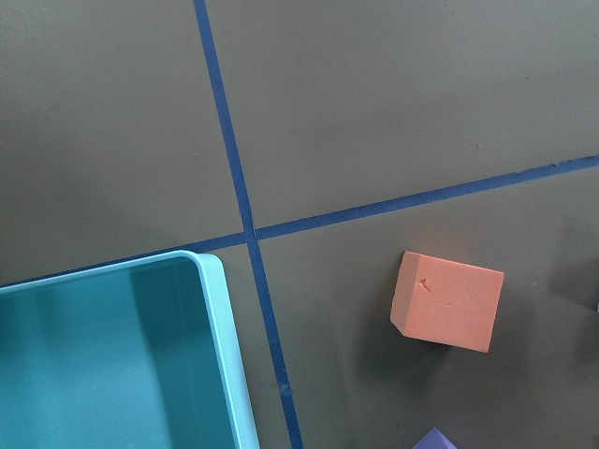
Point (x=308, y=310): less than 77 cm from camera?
Yes
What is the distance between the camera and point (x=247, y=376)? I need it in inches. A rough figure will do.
15 in
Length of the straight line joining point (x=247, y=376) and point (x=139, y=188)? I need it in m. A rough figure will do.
0.19 m
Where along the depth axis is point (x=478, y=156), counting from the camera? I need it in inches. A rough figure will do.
15 in
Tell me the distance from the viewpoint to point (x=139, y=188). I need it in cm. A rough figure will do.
37 cm
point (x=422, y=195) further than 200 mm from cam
Yes
